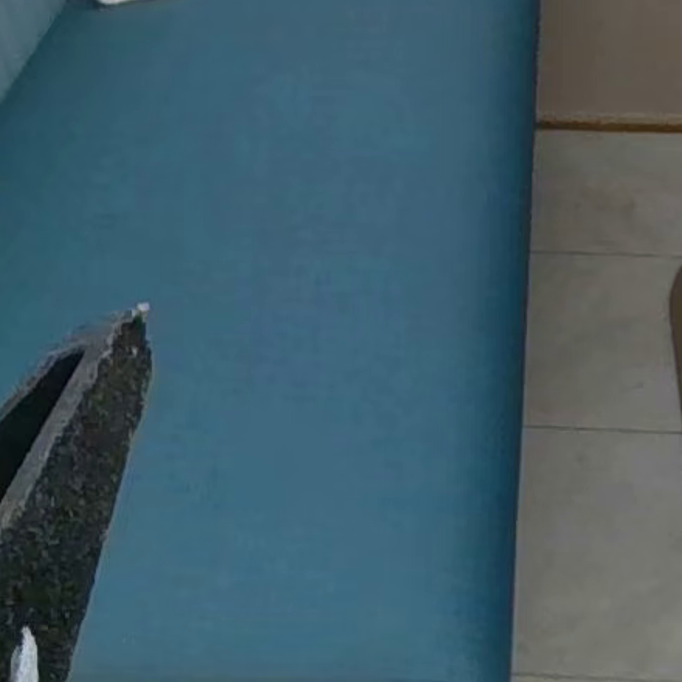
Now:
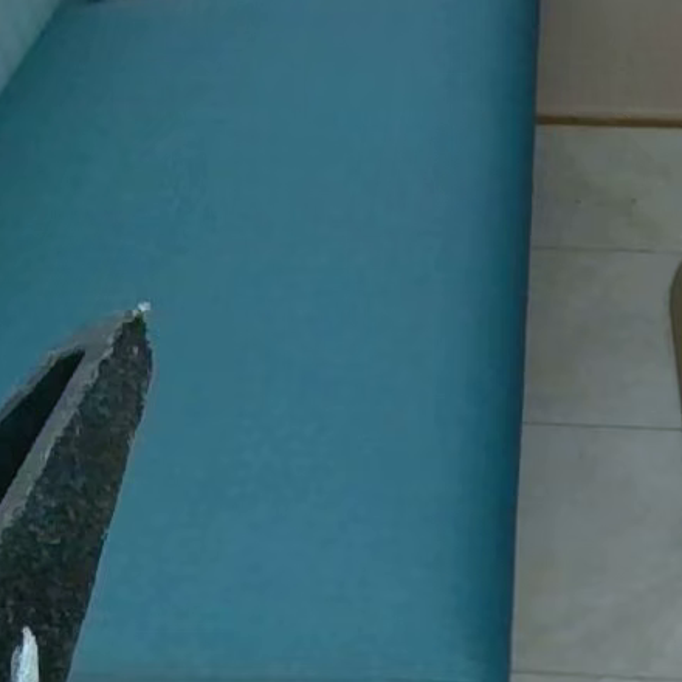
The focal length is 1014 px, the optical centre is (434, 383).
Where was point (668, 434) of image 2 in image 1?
[668, 438]
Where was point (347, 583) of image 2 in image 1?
[348, 584]
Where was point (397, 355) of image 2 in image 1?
[397, 358]
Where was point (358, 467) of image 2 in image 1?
[359, 469]
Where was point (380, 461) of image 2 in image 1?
[381, 462]
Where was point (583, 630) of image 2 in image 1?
[583, 633]
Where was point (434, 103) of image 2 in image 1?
[434, 107]
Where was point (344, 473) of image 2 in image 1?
[345, 475]
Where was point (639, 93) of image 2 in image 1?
[638, 98]
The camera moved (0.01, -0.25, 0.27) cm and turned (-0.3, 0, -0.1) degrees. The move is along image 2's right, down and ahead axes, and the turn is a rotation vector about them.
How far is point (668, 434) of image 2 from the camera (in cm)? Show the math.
In image 1: (668, 438)
Lens distortion: small
Without the rotation = (668, 438) rotated by (0.3, 0, 0.1) degrees = (668, 433)
Disparity in y = 433 - 434 = -1 px, too small to triangulate
Estimated depth ~ 120.1 cm
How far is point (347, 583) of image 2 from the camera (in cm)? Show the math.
In image 1: (348, 584)
Lens distortion: small
Without the rotation = (348, 584) rotated by (0.3, 0, 0.1) degrees = (348, 578)
Disparity in y = 578 - 583 = -5 px, too small to triangulate
Estimated depth ~ 56.8 cm
